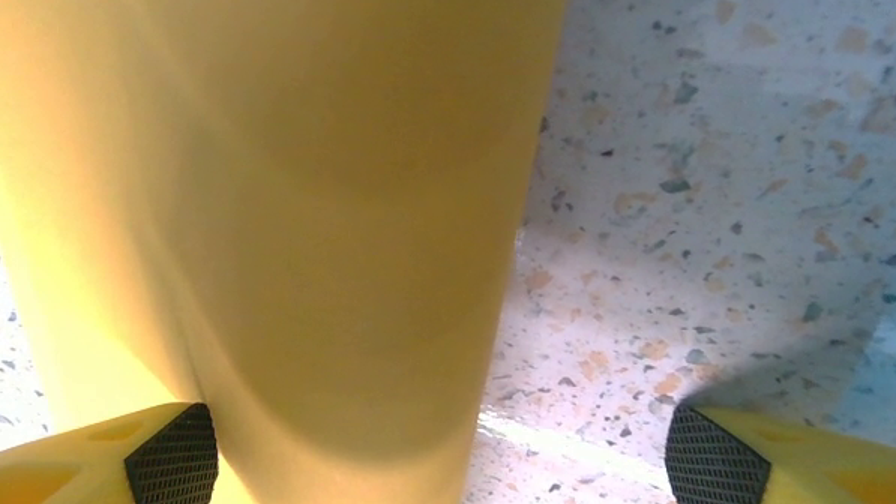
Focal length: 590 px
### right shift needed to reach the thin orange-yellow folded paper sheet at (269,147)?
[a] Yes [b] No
[b]

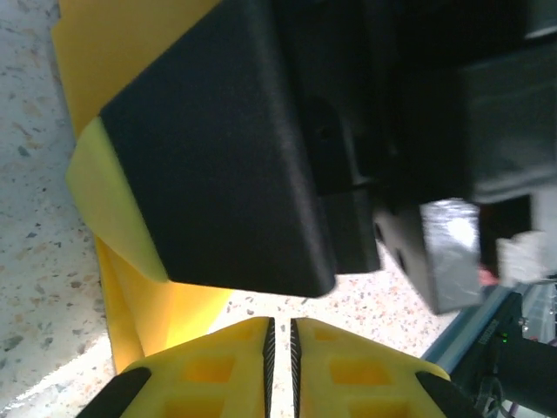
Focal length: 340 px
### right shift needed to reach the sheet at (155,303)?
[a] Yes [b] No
[b]

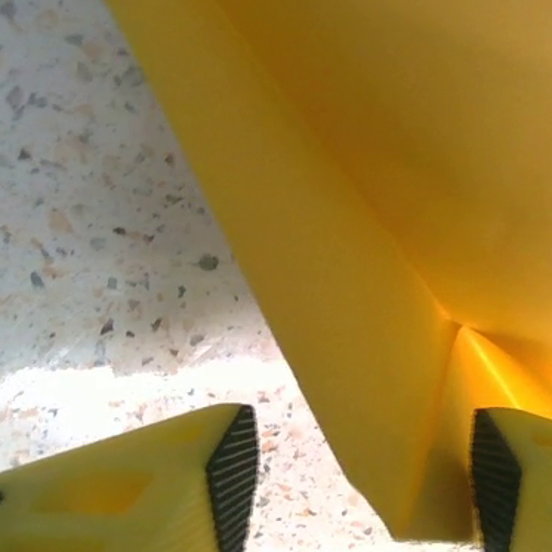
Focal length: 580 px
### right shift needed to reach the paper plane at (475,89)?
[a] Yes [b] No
[a]

